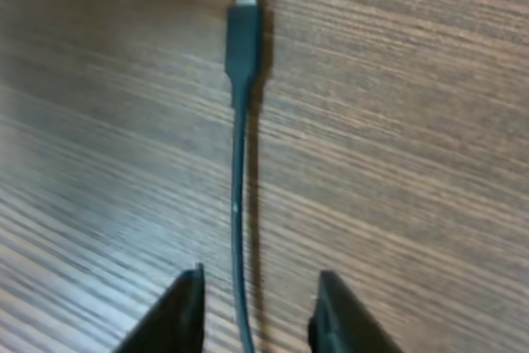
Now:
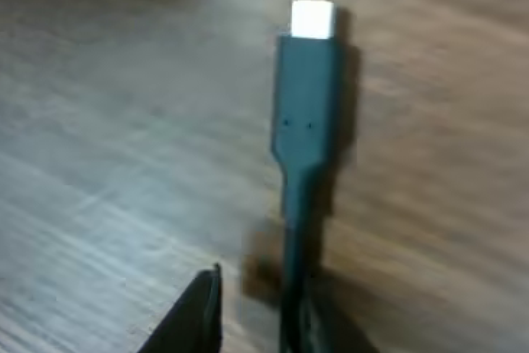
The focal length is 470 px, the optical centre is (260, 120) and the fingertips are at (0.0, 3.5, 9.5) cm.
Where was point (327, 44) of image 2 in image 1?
[254, 8]
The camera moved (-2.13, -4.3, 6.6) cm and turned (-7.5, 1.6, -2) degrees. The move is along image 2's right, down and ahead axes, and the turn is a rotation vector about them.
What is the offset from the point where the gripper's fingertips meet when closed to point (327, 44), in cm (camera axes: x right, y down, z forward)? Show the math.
In image 1: (254, 8)
Lens distortion: small
Corrected for the turn = (254, 8) rotated by (7.5, -1.6, 2) degrees = (246, -60)
Disparity in y = -60 - 44 = -104 px
Pixels from centre = -60 - 120 = -180 px
Depth = (focal length · move down - pixels from centre · move ahead) / disparity = (470 · (-4.3) - (-180) · 6.6) / (-104) = (-2021 - (-1188)) / (-104) = -833 / (-104) = 8.0 cm
Right of the camera = (x - centre x) · depth / focal length = (327 - 260) · 8.0 / 470 = 1.1 cm
Down from the camera = (y - centre y) · depth / focal length = (44 - 120) · 8.0 / 470 = -1.3 cm
From the fingertips = (right, down, depth) - fingertips = (1.1, -1.3, 8.0) - (0.0, 3.5, 9.5) = (1.1, -4.8, -1.5) cm
Between the fingers? no
